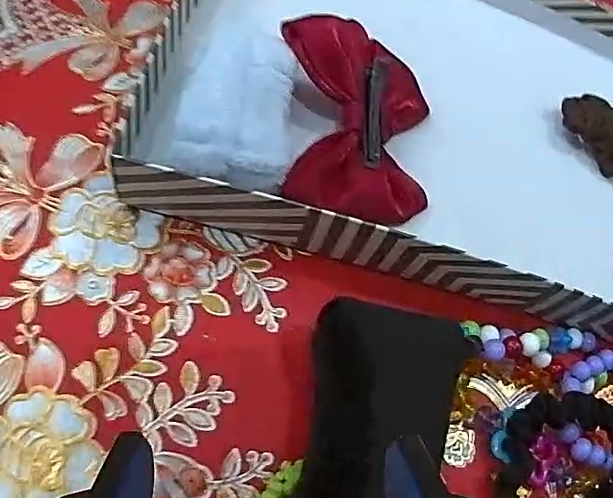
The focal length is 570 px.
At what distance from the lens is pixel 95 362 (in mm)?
204

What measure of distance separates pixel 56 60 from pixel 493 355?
25.5cm

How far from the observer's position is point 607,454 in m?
0.207

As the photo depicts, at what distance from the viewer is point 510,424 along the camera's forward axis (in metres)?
0.209

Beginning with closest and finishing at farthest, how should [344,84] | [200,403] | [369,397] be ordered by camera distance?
[369,397]
[200,403]
[344,84]

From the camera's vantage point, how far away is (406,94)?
26.7 centimetres

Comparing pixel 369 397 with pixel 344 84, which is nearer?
pixel 369 397

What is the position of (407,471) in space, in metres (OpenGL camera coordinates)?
(0.020, -0.043, -0.104)

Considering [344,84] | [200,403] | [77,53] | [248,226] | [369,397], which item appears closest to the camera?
[369,397]

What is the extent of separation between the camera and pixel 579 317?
0.230 metres

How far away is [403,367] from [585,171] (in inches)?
7.31

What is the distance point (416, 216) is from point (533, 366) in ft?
0.280

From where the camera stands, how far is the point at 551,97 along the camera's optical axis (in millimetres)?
316

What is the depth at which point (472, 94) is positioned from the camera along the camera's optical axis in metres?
0.301

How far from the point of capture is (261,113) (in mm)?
225

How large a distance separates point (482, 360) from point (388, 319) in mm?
58

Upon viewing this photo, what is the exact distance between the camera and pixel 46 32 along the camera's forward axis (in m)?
0.276

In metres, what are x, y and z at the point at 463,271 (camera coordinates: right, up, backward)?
(0.062, -0.008, -0.219)

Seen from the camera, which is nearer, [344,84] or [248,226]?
[248,226]

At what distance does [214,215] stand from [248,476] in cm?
10.2

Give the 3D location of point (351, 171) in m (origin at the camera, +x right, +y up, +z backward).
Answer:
(0.019, 0.033, -0.238)

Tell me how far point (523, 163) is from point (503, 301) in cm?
9.0

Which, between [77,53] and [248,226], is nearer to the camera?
[248,226]
